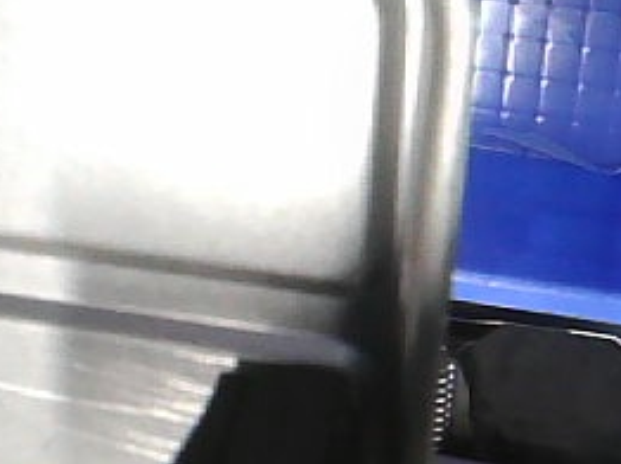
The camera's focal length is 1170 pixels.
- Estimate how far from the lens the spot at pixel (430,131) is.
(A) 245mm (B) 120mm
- (B)
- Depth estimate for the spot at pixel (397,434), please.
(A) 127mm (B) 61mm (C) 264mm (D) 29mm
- (A)
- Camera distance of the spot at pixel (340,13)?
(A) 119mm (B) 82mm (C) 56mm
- (A)
